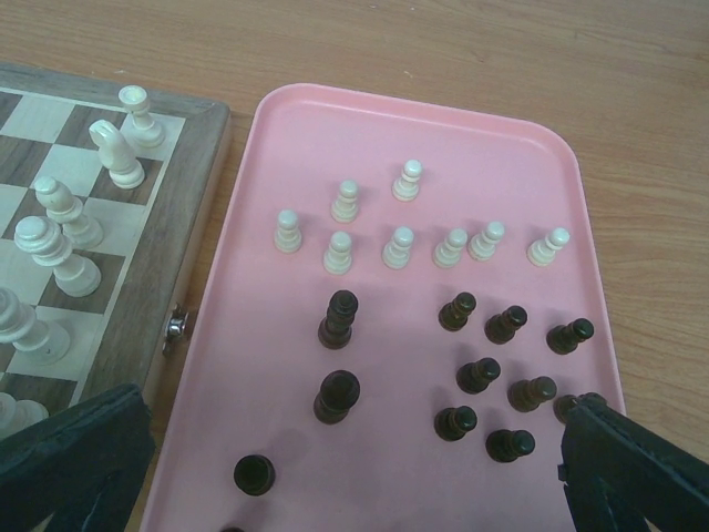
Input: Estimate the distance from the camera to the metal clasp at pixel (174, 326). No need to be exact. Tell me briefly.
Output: Estimated at 0.21m.
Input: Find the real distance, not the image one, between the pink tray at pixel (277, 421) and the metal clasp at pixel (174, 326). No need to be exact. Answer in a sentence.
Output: My estimate is 0.07m.
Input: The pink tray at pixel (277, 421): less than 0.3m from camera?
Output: yes
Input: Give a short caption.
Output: Chess pieces on a tray beside a chessboard
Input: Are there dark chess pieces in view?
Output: Yes, there are several dark chess pieces.
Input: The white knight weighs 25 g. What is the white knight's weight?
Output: 25 g
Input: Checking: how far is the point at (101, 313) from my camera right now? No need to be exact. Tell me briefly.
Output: 0.20m from the camera.
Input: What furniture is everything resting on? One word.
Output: Table
